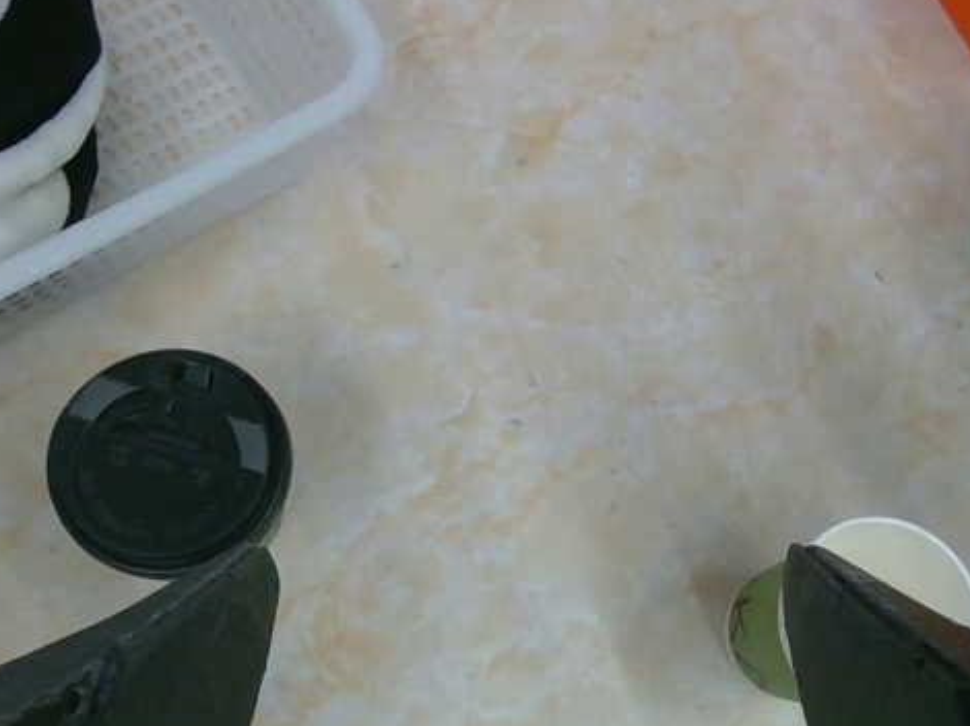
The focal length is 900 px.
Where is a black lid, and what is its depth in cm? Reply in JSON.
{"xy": [168, 440], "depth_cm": 33.7}
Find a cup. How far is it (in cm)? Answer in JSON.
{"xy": [886, 547], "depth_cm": 38.5}
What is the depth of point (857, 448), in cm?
50.6
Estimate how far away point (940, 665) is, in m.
0.093
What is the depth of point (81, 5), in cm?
40.6
